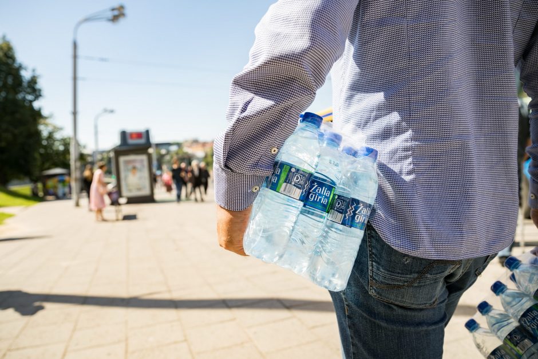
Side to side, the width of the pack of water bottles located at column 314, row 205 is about 175 mm.
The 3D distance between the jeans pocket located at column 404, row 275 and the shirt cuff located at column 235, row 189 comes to 275 mm.
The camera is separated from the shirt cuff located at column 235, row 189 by 750 mm.
